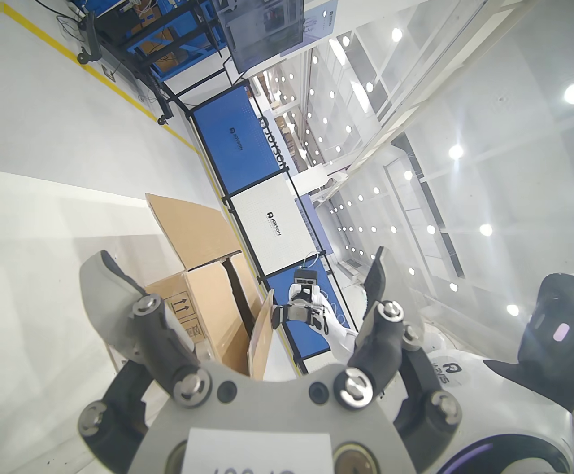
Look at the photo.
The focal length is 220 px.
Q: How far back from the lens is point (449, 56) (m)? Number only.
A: 2.963
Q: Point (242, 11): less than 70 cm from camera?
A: No
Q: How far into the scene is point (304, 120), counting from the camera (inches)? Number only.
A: 262.7
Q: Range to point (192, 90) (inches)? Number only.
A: 115.3
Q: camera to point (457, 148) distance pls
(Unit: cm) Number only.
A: 381.8
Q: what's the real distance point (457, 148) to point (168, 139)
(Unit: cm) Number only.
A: 487.5
